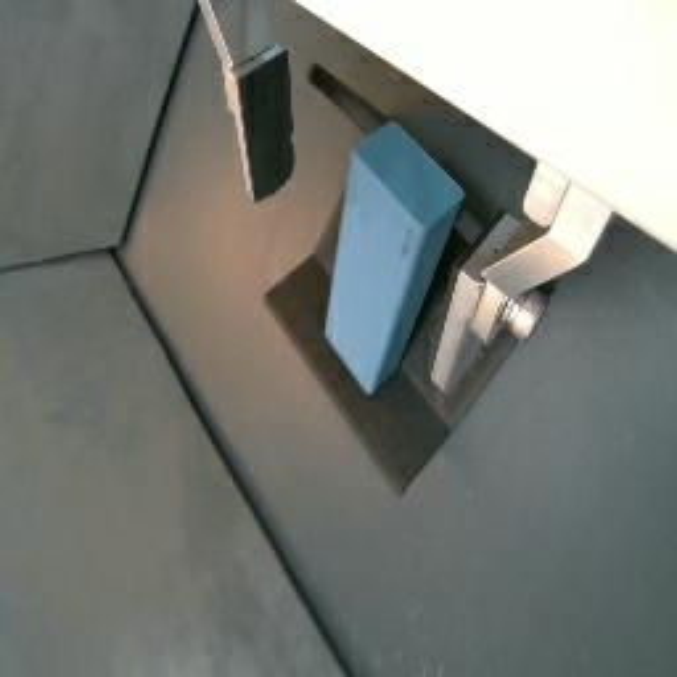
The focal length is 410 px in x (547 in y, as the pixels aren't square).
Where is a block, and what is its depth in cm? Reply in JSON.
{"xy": [400, 210], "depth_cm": 15.3}
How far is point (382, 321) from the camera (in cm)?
19.1
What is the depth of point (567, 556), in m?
0.208
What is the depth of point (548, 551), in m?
0.213
